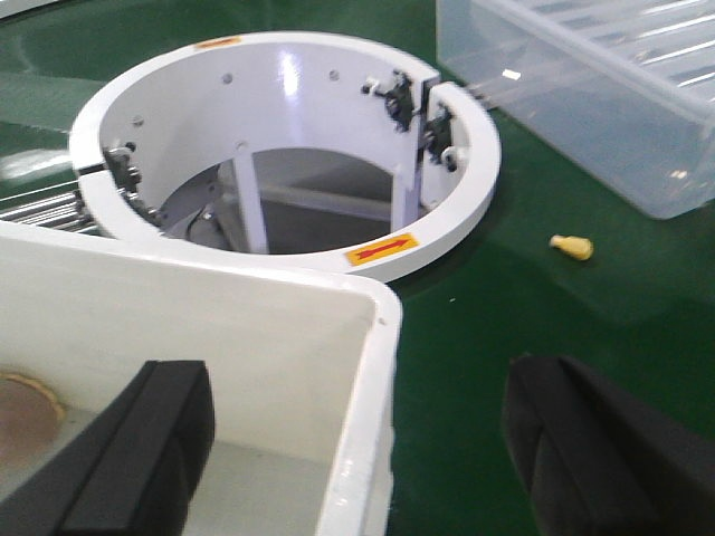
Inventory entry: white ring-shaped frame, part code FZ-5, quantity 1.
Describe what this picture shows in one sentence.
A pale open bin and a white ring-shaped frame with an arrow sticker sit on a dark green surface, with a translucent plastic container at the upper right, a small yellow object nearby and dark gripper fingers at the bottom.
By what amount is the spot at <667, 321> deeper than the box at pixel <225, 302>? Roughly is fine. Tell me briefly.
Around 24 cm, I think.
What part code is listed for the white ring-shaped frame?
The listed part code is FZ-5.
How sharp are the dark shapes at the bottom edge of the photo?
Blurry and out of focus
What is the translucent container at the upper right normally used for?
Storing or holding things
